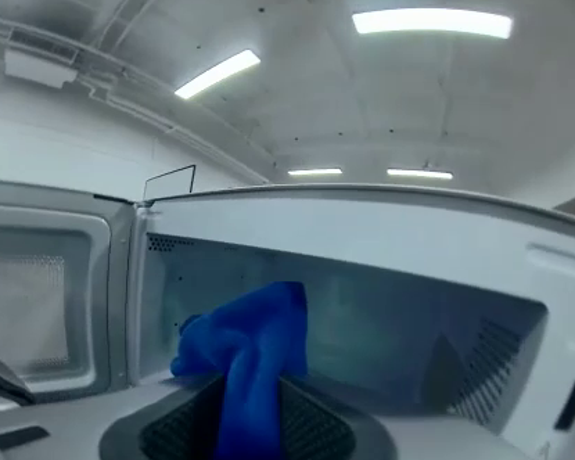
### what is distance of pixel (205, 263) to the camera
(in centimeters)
26.5 cm

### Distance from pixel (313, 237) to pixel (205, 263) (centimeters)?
20.9 cm

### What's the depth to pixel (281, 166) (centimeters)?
553.3 cm

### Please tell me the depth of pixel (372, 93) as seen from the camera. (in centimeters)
312.1 cm

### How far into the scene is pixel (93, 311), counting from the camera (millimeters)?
141 mm

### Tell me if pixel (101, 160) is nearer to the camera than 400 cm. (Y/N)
Y

